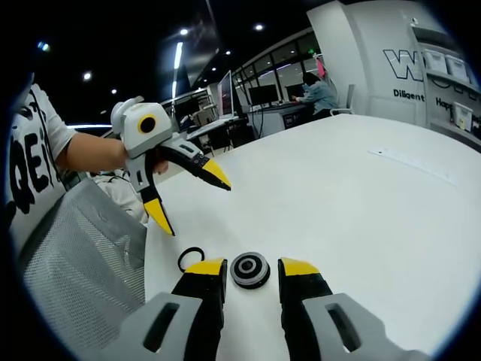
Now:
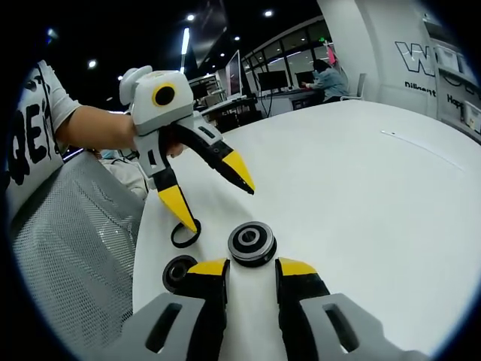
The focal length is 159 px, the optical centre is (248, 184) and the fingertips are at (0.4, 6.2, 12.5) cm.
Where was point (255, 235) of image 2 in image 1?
[252, 264]
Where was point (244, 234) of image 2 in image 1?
[243, 263]
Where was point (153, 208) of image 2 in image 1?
[153, 232]
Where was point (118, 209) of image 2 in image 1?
[121, 234]
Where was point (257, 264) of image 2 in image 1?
[255, 286]
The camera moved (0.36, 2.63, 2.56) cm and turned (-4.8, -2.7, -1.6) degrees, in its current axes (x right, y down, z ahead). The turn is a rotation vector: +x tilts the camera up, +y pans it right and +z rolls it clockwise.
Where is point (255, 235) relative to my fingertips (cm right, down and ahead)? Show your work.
In image 1: (252, 264)
Lens distortion: too large to triangulate
Depth by eye ~ 13.5 cm
Right of the camera ~ 0.6 cm
Down from the camera ~ 4.5 cm
Offset = (right, down, depth) - fingertips = (0.6, 4.5, 13.5) - (0.4, 6.2, 12.5) = (0.2, -1.7, 1.0) cm
Between the fingers? maybe
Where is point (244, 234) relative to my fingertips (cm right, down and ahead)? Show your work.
In image 1: (243, 263)
Lens distortion: too large to triangulate
Depth by eye ~ 13.7 cm
Right of the camera = (x - centre x) * depth / focal length = (244 - 248) * 13.7 / 159 = -0.3 cm
Down from the camera = (y - centre y) * depth / focal length = (234 - 184) * 13.7 / 159 = 4.3 cm
Offset = (right, down, depth) - fingertips = (-0.3, 4.3, 13.7) - (0.4, 6.2, 12.5) = (-0.7, -1.9, 1.2) cm
Between the fingers? maybe
